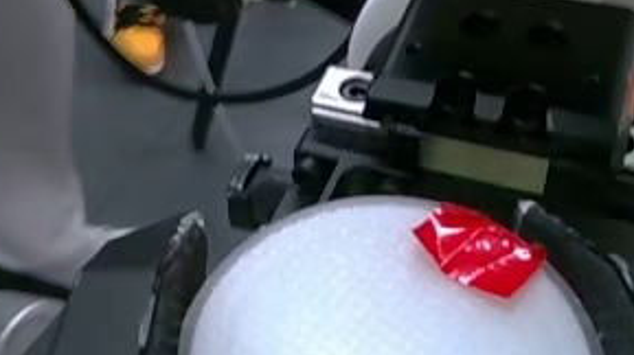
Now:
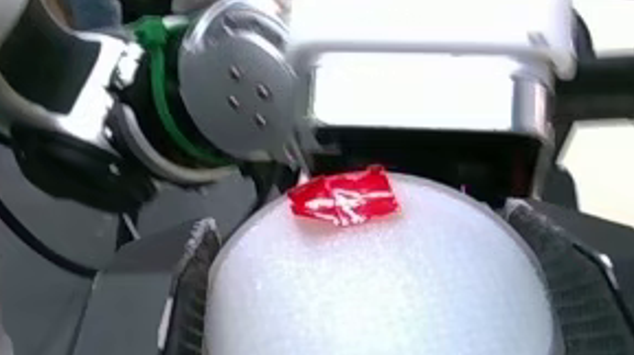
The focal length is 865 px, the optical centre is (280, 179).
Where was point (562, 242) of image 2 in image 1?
on the gripper
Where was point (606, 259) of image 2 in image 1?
on the gripper
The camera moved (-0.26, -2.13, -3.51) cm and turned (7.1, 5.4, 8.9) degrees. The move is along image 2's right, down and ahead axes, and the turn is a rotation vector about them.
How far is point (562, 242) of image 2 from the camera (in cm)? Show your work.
Same point in image 1: it moves with the camera, so can't triangulate
Depth ~ 8.5 cm
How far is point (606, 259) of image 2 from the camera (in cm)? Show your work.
Same point in image 1: it moves with the camera, so can't triangulate
Depth ~ 7.7 cm
